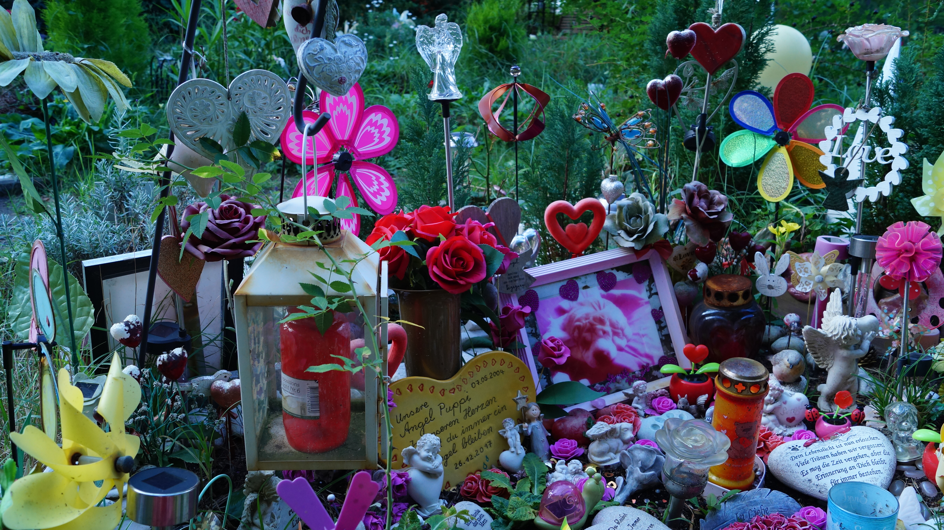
The orange grave candle @ (x=738, y=419) — depth?
Answer: 1.198 meters
What width must the gripper clear to close on the red grave candle in lantern @ (x=315, y=389)?
Answer: 0.069 meters
The pink flower ornament on stake @ (x=347, y=152) width?
Answer: 0.152 meters
Is the metal lantern @ (x=295, y=346) farther from the camera than the pink flower ornament on stake @ (x=347, y=152), or is it the other way around?
Answer: the pink flower ornament on stake
how wide the metal lantern @ (x=295, y=346) is?
Answer: 0.147 meters
Longest side of the red grave candle in lantern @ (x=315, y=389) — how long?
Answer: 0.139 meters
